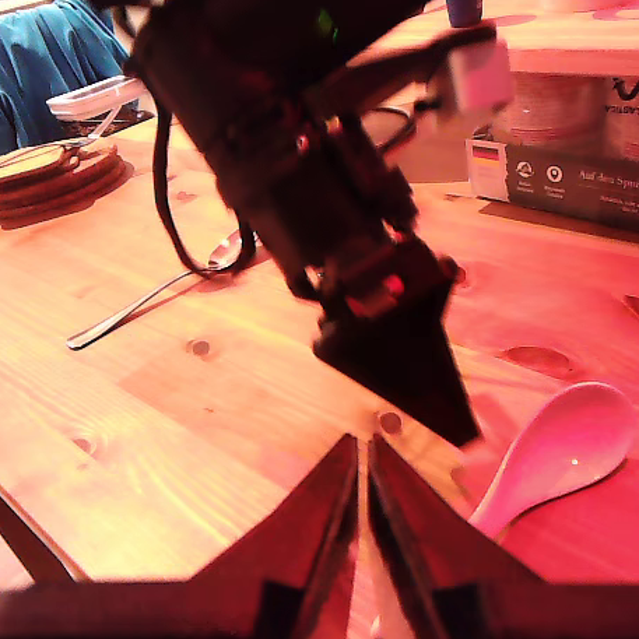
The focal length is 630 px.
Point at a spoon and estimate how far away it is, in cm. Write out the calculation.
Location: (580, 436)
Edges: (521, 432), (578, 489)
Span in the image = √((578 − 521)² + (489 − 432)²) = 81 px
Real span ≈ 3.9 cm
Depth = focal length × real span ÷ span in the image = 630 × 3.9 ÷ 81 = 30.3 cm
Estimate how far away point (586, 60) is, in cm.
40.5
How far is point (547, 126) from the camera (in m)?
0.49
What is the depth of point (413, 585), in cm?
8.2
